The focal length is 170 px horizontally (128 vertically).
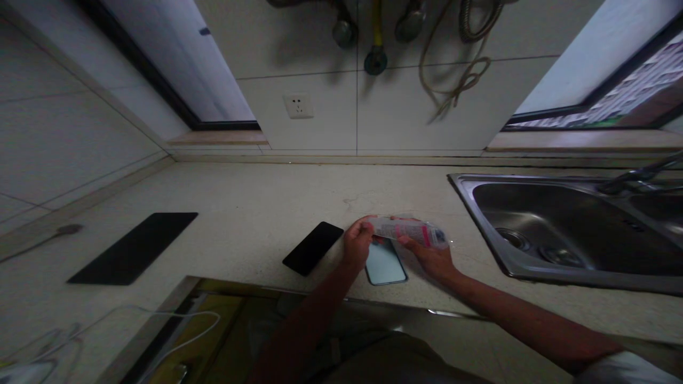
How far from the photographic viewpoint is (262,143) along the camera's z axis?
70.1 cm

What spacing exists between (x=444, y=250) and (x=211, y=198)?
0.71m

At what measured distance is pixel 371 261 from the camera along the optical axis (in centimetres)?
36.9

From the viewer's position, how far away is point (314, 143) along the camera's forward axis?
0.66 meters

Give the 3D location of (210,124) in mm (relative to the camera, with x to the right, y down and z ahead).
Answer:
(-659, -463, 854)

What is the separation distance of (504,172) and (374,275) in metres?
0.69

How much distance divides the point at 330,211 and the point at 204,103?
983 millimetres

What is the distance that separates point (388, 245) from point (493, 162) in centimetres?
58.8

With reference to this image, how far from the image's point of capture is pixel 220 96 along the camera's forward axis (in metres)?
0.83

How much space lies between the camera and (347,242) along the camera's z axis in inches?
12.76

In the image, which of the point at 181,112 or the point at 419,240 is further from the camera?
the point at 181,112

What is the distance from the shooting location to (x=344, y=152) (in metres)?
0.67

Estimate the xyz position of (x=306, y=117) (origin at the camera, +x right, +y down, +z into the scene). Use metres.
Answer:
(-0.111, -0.343, 0.568)

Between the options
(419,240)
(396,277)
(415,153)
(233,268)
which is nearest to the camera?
(419,240)

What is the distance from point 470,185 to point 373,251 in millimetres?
467

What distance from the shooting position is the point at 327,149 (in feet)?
2.20

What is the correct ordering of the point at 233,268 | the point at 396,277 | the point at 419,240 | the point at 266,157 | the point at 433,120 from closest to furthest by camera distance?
the point at 419,240, the point at 396,277, the point at 233,268, the point at 433,120, the point at 266,157

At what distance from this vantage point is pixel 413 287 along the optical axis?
324mm

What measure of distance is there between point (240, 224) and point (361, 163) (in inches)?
20.54

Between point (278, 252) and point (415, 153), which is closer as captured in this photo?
point (278, 252)

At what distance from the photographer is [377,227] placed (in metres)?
0.32

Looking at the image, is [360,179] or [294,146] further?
[294,146]

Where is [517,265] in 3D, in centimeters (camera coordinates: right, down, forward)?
(36.9, 20.0, 34.3)
